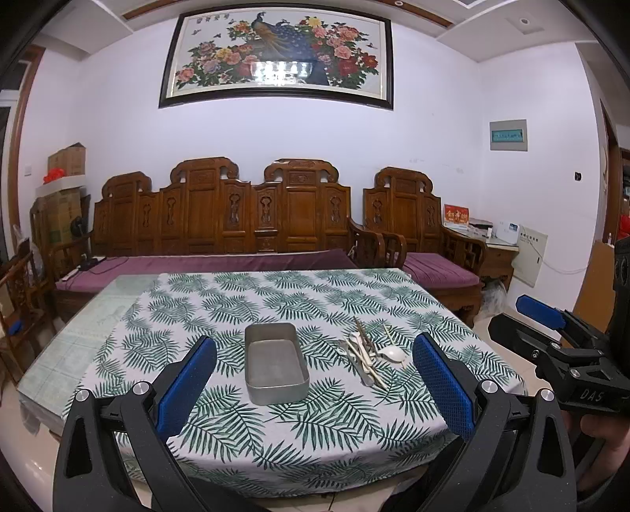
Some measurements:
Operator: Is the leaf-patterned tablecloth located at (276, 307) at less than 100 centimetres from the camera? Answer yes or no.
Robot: Yes.
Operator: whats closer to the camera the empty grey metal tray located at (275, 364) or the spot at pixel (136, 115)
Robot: For the empty grey metal tray located at (275, 364) versus the spot at pixel (136, 115), closer to the camera is the empty grey metal tray located at (275, 364).
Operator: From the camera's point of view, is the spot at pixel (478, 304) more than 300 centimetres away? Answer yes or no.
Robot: No.
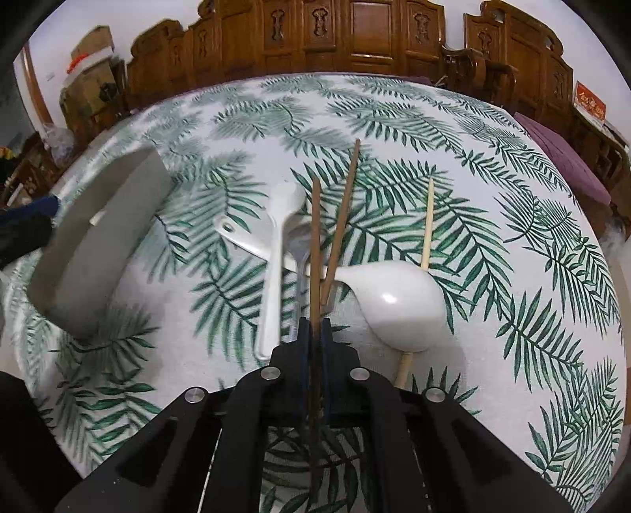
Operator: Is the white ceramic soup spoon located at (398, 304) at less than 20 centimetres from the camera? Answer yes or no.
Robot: Yes.
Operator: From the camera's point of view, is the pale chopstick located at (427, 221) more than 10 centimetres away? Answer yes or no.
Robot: Yes.
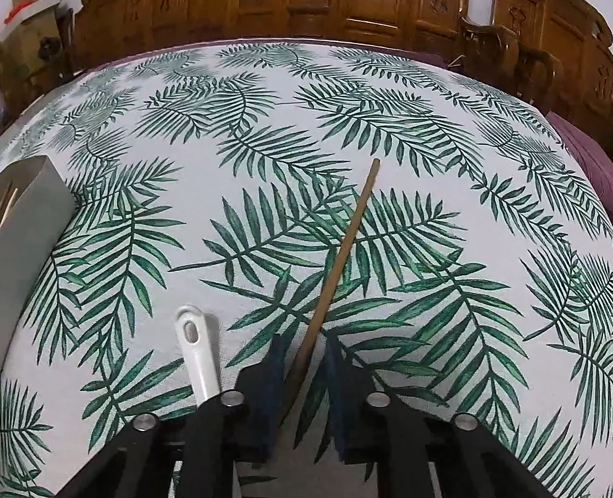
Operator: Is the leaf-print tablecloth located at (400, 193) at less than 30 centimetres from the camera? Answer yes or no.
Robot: Yes.
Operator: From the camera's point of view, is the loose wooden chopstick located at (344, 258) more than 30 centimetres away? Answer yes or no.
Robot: No.
